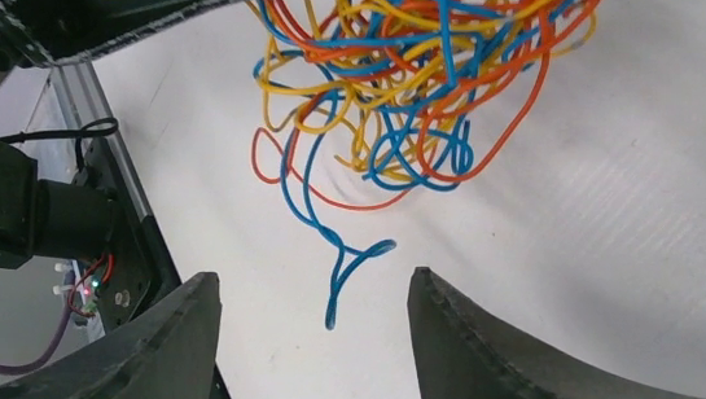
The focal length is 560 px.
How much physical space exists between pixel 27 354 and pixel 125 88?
295 millimetres

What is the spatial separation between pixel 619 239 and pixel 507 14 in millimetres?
105

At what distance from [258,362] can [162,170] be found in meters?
0.190

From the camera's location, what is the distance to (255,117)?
0.363m

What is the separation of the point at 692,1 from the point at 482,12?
0.111m

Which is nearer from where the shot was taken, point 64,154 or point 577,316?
point 577,316

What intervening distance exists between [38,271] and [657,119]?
0.591 meters

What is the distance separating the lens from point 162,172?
43.3 centimetres

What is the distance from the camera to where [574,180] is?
0.218 m

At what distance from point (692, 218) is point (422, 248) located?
10.6cm

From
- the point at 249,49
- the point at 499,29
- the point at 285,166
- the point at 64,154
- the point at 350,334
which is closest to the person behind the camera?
the point at 499,29

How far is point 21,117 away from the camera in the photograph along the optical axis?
0.698m

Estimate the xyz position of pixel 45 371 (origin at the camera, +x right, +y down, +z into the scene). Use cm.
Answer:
(-4.7, 2.6, 8.1)

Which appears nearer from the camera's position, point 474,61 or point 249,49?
point 474,61

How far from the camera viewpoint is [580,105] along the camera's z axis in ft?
0.729

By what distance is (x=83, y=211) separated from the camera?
44.6cm

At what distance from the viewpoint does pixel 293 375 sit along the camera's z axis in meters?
0.297

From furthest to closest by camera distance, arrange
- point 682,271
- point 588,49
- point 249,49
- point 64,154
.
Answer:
point 64,154 > point 249,49 > point 588,49 > point 682,271

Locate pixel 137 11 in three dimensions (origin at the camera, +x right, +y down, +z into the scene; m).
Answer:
(-0.061, -0.053, 0.154)

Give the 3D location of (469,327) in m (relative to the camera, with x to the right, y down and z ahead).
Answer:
(0.021, 0.023, 0.101)

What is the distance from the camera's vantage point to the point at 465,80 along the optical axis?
0.484ft

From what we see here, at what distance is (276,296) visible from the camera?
1.042ft

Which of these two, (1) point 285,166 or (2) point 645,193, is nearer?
(2) point 645,193
